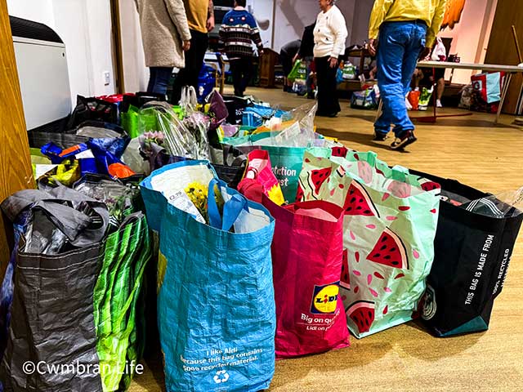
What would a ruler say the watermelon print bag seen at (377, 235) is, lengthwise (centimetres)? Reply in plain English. Based on the photo, the length of the watermelon print bag seen at (377, 235) is estimated at 48 cm.
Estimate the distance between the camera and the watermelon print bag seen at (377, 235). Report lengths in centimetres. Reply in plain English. Relative to the camera, the watermelon print bag seen at (377, 235) sits at a depth of 138 cm.
